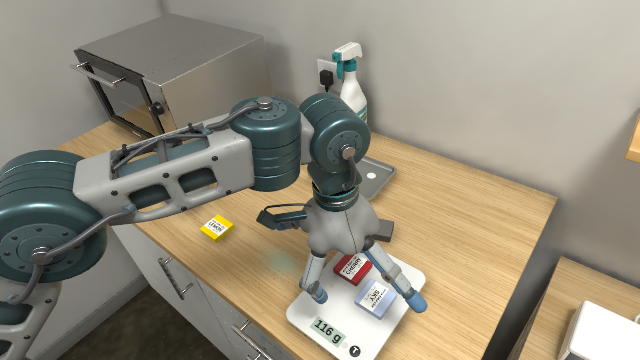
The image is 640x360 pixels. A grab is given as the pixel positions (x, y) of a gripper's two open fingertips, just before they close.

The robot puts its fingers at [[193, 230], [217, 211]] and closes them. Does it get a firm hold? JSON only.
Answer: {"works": false, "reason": "misses"}

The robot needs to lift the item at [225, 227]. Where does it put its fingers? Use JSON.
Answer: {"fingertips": [[203, 240], [233, 221]]}

